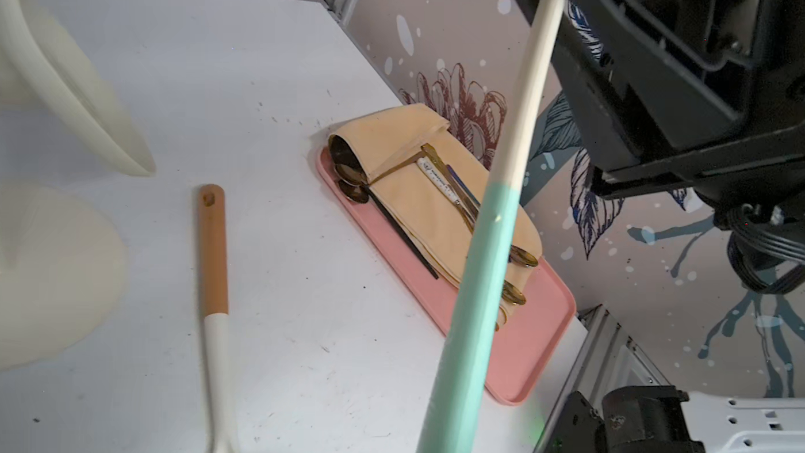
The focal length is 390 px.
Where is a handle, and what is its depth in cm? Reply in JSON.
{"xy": [211, 195], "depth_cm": 35.8}
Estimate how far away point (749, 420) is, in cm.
32.9
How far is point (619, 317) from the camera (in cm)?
69.6
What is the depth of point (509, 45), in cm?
62.1
